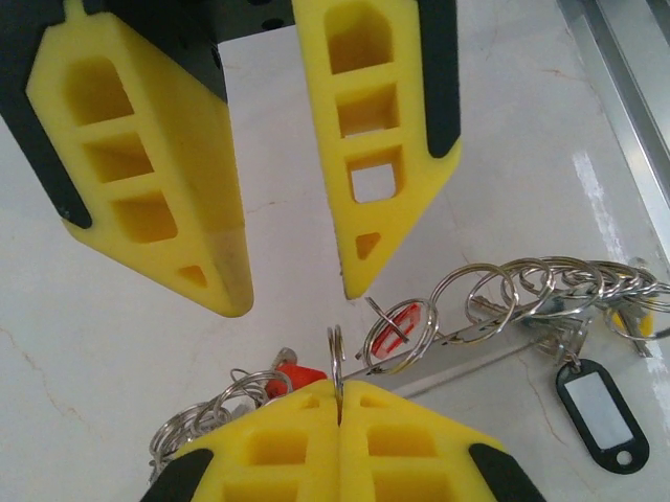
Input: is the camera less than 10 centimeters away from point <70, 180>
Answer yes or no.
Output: Yes.
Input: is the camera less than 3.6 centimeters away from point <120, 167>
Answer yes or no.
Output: No.
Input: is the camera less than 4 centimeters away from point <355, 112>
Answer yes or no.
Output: No.
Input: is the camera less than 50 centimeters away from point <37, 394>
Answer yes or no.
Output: Yes.
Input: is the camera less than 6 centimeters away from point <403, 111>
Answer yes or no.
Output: No.
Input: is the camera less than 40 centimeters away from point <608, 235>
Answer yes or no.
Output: Yes.
